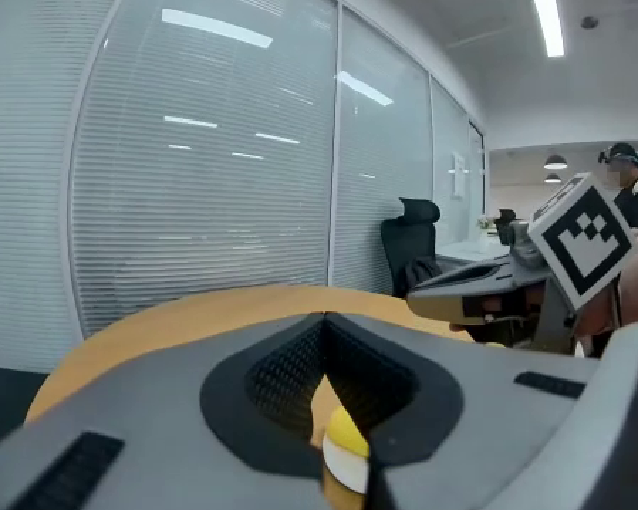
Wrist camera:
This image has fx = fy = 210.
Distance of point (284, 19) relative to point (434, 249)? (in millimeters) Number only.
1636
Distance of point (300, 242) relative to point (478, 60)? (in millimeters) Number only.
3789
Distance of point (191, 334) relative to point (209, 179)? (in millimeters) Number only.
523
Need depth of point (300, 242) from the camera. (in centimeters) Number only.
98.0
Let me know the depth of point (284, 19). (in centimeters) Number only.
64.3
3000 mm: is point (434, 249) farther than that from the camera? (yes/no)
No.
